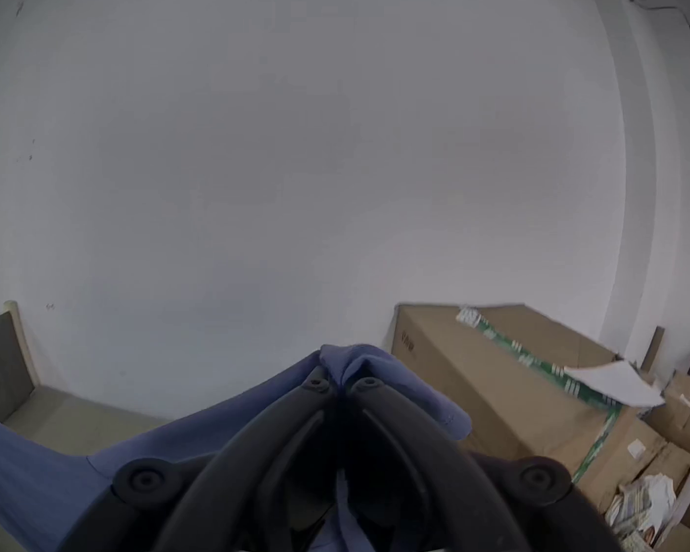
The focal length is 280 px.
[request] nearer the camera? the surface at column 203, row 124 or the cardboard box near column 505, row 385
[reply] The cardboard box near column 505, row 385
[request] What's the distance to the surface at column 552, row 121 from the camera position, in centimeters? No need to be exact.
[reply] 81 cm
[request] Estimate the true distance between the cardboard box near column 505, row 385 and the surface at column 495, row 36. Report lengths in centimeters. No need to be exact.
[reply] 115 cm
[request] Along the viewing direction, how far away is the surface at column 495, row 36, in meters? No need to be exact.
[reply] 0.68 m
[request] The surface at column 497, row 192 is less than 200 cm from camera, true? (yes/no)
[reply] Yes
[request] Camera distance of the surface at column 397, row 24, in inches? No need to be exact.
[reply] 25 in
